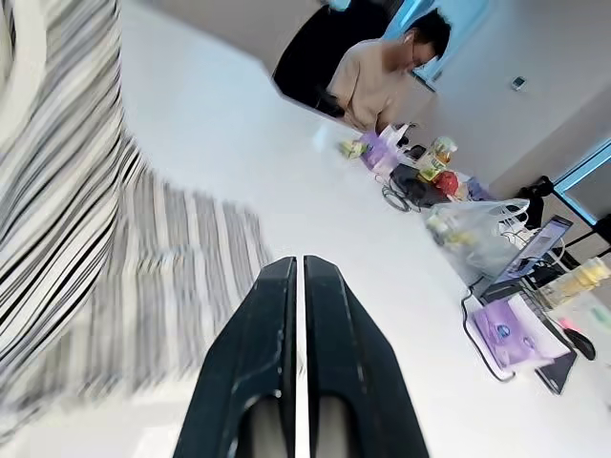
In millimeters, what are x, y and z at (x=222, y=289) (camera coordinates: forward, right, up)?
(334, -94, -51)

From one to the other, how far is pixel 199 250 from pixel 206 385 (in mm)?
313

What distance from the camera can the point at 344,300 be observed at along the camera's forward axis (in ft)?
0.23

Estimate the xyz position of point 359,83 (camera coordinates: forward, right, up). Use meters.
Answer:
(1.454, 0.277, 0.813)

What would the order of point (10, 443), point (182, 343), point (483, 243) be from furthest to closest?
point (483, 243)
point (182, 343)
point (10, 443)

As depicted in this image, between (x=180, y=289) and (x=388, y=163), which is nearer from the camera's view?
(x=180, y=289)

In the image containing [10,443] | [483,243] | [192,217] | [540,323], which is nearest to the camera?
[10,443]

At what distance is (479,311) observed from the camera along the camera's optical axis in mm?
603

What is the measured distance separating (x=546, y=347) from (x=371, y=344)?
64.9cm

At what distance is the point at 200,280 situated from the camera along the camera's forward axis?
0.33 meters

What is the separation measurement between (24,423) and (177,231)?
0.705 ft

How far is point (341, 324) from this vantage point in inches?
2.49

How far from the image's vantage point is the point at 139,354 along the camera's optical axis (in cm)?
24.9

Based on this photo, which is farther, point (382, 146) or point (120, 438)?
point (382, 146)

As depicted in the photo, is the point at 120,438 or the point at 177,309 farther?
the point at 177,309

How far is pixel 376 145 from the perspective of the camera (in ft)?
2.90

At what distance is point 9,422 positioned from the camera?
0.18 metres

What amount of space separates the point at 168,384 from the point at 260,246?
0.21 meters

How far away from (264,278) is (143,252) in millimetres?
282

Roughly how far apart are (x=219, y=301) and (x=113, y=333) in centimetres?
10.2

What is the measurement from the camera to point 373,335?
6.3 cm

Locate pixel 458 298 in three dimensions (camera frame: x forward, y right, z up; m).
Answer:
(0.634, 0.338, -0.115)

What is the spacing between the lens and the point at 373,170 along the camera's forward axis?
864mm
